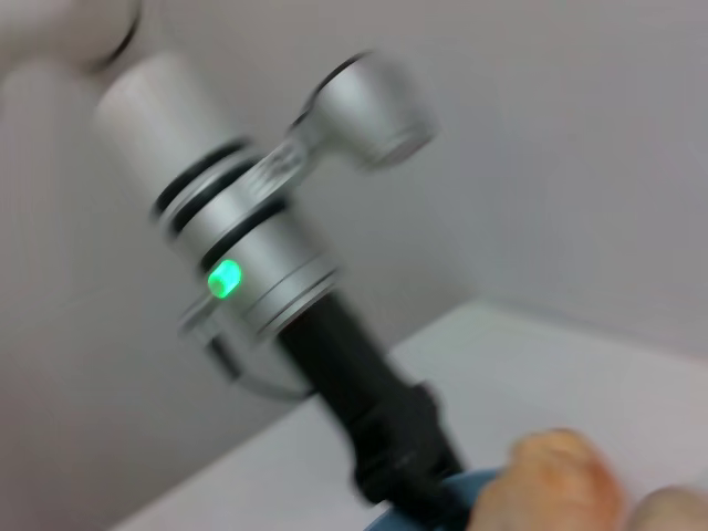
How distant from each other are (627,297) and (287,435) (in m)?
0.388

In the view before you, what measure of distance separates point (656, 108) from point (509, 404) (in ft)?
0.944

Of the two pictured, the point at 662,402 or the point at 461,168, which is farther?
the point at 461,168

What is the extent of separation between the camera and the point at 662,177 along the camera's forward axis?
53.8cm

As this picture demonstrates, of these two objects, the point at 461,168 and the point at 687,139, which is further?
the point at 461,168

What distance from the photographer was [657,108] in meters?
0.512

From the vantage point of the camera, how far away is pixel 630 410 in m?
0.551

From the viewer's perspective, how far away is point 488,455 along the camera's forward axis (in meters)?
0.575

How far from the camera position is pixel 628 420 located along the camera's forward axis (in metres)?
0.540

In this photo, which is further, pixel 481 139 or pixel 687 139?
pixel 481 139

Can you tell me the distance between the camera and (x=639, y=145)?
542 mm

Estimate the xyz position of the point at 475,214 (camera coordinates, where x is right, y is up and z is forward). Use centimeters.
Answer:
(13.4, 6.3, 79.2)

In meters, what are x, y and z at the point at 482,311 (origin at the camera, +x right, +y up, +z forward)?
(0.151, -0.055, 0.836)

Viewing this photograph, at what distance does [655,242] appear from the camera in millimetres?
577

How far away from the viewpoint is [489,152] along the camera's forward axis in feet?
2.350

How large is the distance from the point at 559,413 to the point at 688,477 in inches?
5.40

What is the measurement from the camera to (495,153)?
0.709 m

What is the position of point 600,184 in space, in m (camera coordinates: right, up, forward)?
(0.213, 0.074, 0.602)

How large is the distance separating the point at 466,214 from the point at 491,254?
58 millimetres

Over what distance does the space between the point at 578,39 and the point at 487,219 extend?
0.266m

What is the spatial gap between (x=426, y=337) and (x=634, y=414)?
1.048 feet
